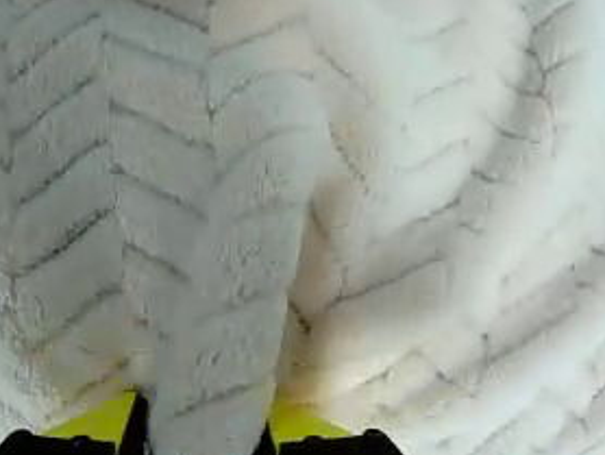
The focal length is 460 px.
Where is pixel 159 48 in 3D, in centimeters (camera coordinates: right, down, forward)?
(-3.4, -4.5, 10.4)

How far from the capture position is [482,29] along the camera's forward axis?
119mm

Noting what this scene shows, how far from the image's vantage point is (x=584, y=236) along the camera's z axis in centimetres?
11.7

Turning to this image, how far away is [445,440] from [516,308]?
3.9 centimetres

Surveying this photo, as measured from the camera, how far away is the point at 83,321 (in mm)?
95

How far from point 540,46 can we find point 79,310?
0.493 feet

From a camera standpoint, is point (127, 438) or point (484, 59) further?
point (484, 59)

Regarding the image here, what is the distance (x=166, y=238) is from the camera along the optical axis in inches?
3.91

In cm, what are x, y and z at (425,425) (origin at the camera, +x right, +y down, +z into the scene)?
(3.3, 4.9, 10.7)

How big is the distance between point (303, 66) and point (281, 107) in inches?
0.52

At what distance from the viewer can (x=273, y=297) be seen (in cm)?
9.7

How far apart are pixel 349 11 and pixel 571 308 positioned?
0.332 feet

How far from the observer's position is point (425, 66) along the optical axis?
115mm

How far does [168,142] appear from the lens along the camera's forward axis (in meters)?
0.102

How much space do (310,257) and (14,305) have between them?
0.235ft

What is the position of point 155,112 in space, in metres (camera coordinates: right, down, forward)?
(-0.034, -0.028, 0.102)

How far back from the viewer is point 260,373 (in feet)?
0.304

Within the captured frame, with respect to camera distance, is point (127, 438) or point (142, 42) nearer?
point (127, 438)

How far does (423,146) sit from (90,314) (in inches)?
3.56

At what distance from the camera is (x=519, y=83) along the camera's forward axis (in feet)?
0.393
